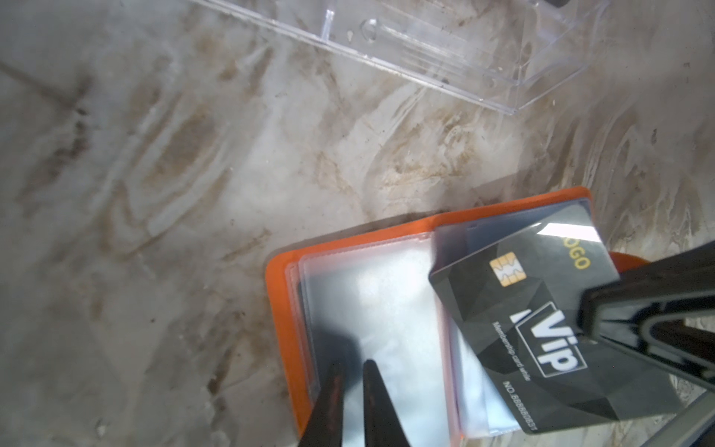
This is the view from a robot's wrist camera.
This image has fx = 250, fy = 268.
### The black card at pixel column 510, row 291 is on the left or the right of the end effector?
Right.

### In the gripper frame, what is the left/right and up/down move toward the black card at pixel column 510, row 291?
Right: 2.4 inches, then up: 1.1 inches.

